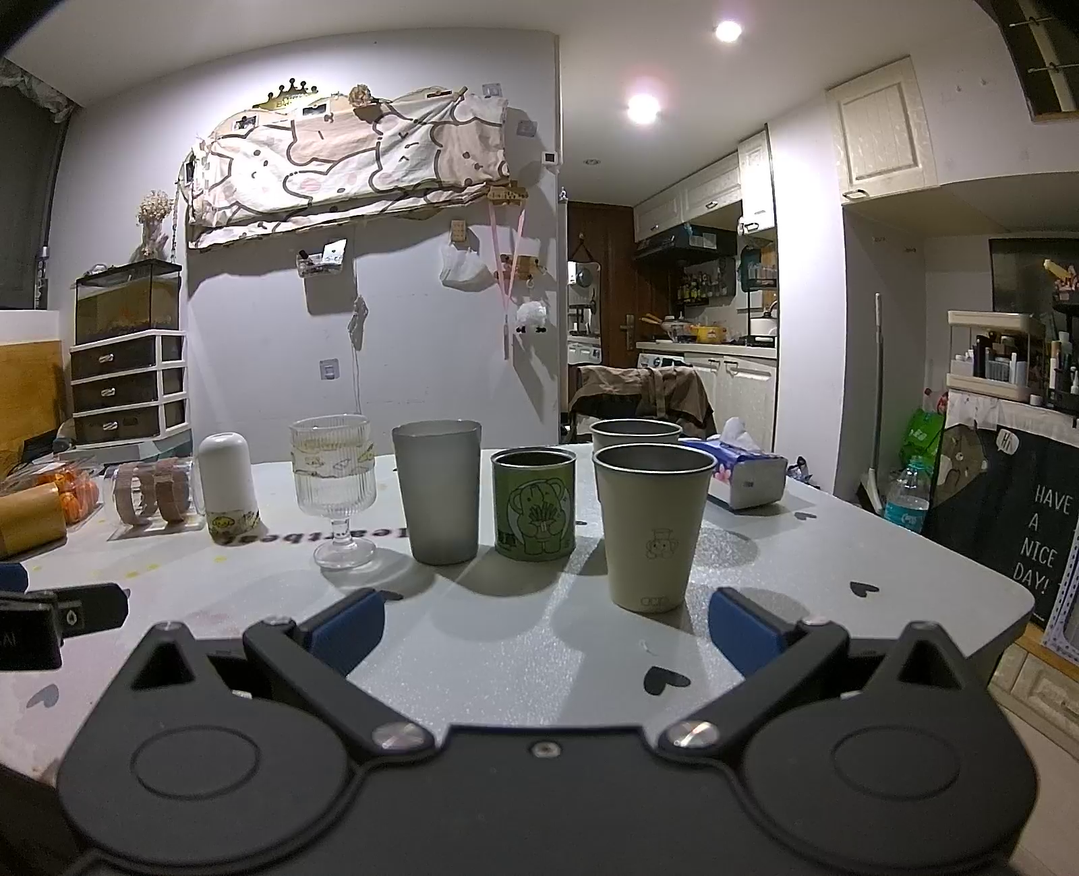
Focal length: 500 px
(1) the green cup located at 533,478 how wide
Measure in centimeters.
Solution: ~6.6 cm
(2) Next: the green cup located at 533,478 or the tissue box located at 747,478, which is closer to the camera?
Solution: the green cup
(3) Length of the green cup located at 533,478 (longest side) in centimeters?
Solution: ~10.3 cm
